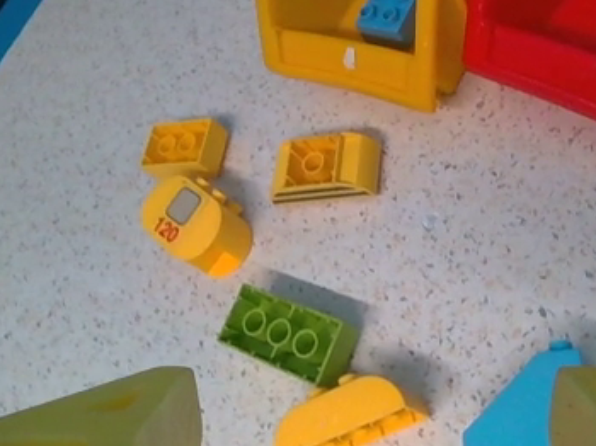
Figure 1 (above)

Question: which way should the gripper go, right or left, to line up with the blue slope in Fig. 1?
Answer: right

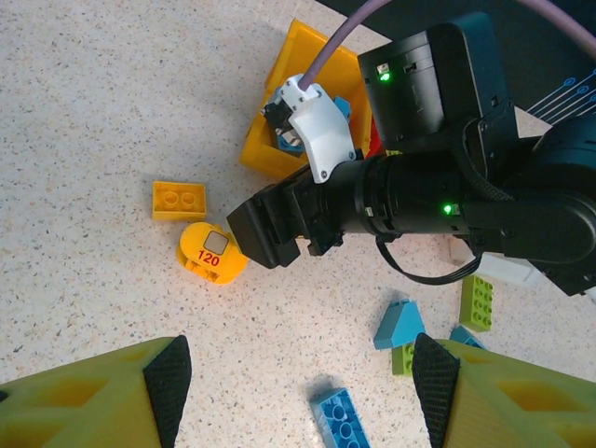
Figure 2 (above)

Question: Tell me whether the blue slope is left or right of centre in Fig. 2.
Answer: right

